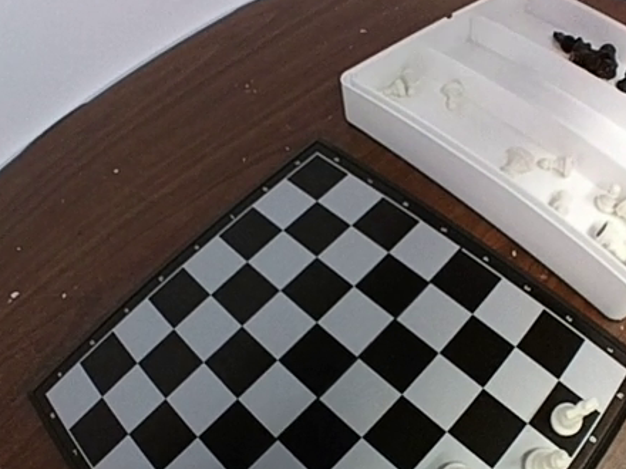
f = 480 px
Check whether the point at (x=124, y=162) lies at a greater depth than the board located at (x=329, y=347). Yes.
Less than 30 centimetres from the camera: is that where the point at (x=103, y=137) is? No.
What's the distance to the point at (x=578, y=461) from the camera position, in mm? About 204 millimetres.
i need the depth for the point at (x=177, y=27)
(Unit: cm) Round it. About 53 centimetres.
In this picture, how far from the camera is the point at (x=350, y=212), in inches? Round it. About 12 inches.
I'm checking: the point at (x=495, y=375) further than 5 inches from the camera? Yes.
